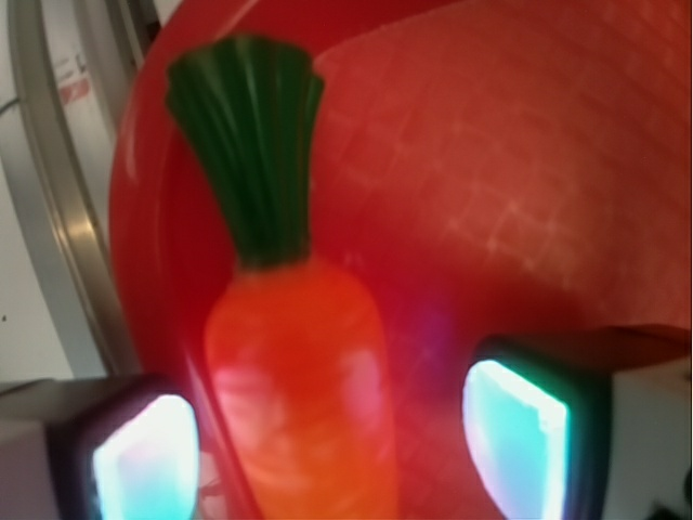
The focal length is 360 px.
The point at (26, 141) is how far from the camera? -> Its depth is about 7.2 centimeters.
